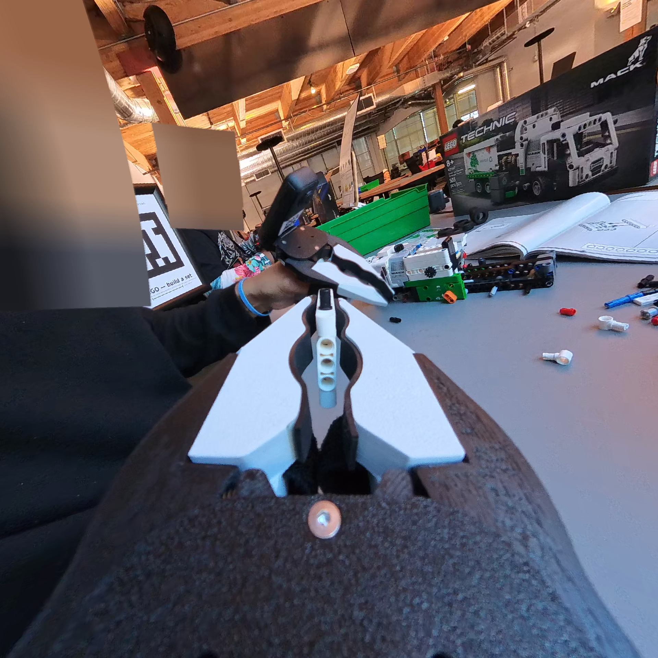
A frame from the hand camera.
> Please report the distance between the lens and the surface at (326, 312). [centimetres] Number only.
11.8
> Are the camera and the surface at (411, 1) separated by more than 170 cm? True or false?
True
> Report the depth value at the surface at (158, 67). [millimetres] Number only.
3115
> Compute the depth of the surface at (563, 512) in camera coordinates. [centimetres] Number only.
12.5
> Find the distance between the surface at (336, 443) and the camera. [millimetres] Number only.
204
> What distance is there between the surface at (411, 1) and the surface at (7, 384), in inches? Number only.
228.8
